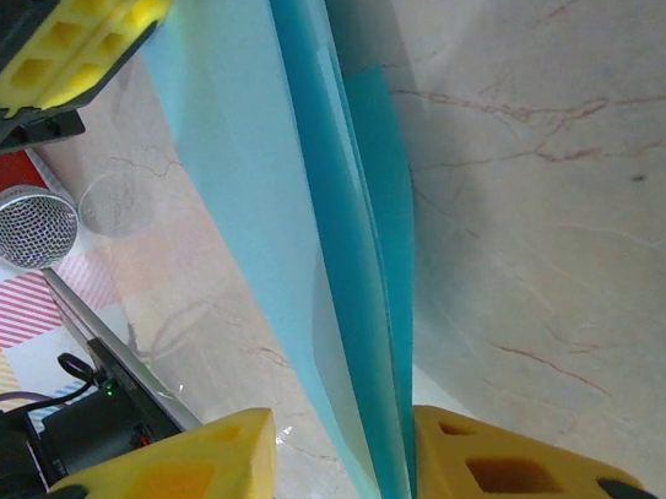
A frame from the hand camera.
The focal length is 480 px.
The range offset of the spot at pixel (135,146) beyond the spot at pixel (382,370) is 3.9 inches.
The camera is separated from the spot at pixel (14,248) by 11.4 inches.
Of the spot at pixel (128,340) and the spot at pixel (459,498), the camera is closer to the spot at pixel (459,498).
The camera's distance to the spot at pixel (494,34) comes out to 2.6 inches.
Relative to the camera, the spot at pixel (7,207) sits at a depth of 11.1 inches.
